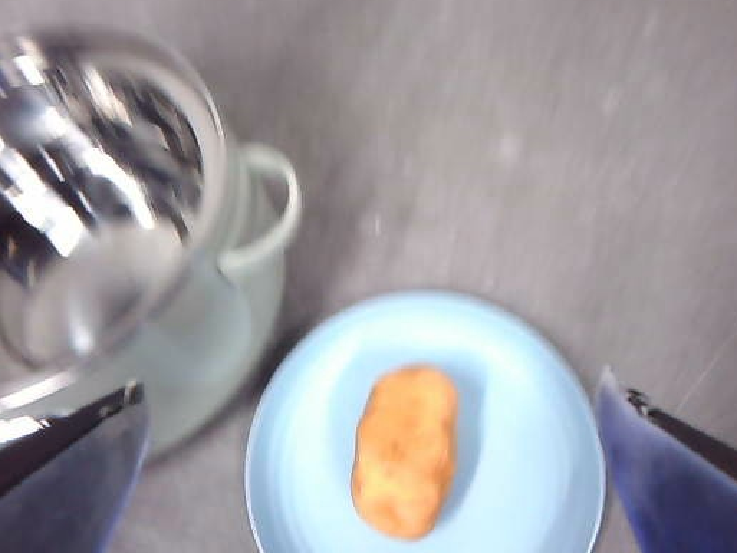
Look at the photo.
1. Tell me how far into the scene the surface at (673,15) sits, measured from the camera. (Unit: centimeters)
51.8 centimetres
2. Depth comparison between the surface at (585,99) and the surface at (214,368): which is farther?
The surface at (585,99)
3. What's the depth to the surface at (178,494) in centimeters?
39.8 centimetres
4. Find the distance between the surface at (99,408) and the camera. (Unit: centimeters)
11.3 centimetres
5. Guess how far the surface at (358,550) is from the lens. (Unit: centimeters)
36.4 centimetres
